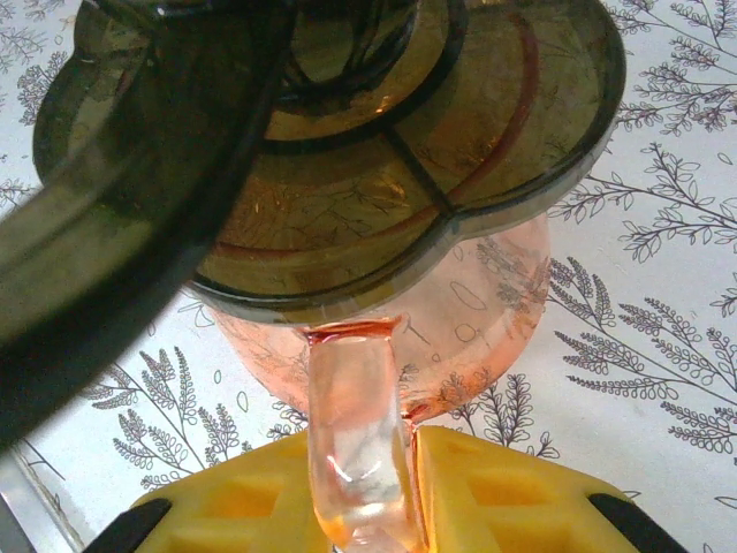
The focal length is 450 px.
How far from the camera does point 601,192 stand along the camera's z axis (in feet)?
0.508

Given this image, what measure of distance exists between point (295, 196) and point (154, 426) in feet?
0.393

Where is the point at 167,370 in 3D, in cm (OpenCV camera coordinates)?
(-7.2, 3.3, 15.7)

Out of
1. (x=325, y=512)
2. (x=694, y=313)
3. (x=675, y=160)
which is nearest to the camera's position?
(x=325, y=512)

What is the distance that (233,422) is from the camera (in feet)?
0.477

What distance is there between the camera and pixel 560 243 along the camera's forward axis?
0.150 m

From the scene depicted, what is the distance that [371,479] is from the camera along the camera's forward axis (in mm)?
62

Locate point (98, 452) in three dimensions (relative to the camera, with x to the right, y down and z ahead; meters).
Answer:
(-0.092, 0.059, 0.149)

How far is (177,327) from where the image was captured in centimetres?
16.3

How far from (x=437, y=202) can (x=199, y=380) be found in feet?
0.401

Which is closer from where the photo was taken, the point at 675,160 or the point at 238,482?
the point at 238,482

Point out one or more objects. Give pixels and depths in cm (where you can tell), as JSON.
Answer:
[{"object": "pink glass server", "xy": [484, 300]}, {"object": "dark dripper", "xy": [438, 173], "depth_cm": 6.4}]

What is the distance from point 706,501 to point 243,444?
13.0 centimetres

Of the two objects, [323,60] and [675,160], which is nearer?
[323,60]

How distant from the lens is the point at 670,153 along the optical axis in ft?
0.513

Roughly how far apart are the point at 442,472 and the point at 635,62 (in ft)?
0.593

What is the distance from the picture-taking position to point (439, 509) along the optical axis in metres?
0.066

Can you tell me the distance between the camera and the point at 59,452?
5.98 inches
